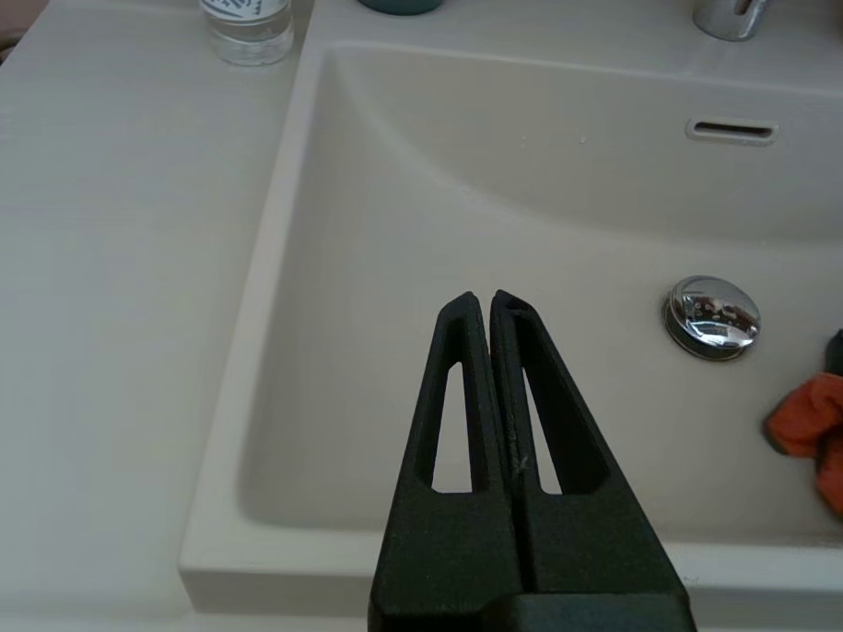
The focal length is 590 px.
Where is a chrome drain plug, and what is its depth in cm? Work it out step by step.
Position in the image: (712, 317)
Endpoints: (668, 291), (753, 345)
Span in the image = sqrt((753 - 668)^2 + (345 - 291)^2) = 101 px
True span ≈ 7.0 cm
Distance = focal length * true span / span in the image = 590 * 7.0 / 101 = 40.9 cm
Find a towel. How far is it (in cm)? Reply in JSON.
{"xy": [823, 425], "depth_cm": 37.4}
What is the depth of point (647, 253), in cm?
47.9
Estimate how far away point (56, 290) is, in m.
0.330
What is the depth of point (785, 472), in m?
0.387
